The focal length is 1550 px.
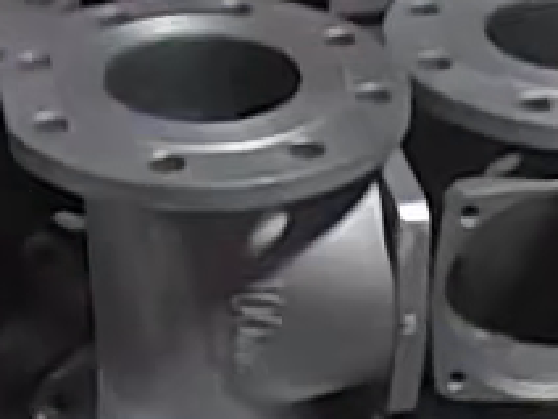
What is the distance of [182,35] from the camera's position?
870mm

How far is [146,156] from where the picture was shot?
749 mm

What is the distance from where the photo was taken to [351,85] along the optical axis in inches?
32.23

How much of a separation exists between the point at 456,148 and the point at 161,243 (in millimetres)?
167

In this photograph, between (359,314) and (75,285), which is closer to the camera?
(359,314)

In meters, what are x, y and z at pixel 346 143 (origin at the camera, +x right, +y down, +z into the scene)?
(0.034, -0.033, 0.773)

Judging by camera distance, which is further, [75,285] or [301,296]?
[75,285]

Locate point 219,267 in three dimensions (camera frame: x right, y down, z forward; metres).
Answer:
(-0.029, 0.029, 0.782)

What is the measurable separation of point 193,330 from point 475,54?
0.212 m

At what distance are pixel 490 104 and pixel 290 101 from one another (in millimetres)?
111

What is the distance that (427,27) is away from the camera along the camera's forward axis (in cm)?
87.7

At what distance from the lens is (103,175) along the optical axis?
74.0 cm

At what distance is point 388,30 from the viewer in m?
0.870

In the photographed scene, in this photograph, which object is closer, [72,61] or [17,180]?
[72,61]

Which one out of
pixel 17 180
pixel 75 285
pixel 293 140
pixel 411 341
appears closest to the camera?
pixel 293 140

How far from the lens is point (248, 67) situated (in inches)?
32.55

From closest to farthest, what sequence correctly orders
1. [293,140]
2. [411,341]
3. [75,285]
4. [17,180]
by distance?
[293,140] → [411,341] → [17,180] → [75,285]

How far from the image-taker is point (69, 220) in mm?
1091

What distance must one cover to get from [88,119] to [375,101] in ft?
0.478

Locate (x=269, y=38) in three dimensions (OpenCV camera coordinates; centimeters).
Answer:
(-0.5, -9.4, 86.7)

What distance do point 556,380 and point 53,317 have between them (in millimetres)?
348

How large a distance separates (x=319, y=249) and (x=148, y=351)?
0.388 ft

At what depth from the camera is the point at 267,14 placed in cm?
88.4
